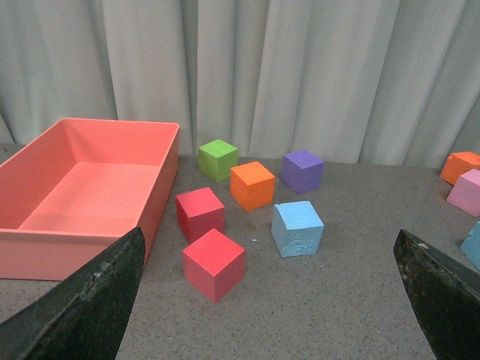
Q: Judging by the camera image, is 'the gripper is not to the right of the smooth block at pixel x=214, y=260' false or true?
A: false
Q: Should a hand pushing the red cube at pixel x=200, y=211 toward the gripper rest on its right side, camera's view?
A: no
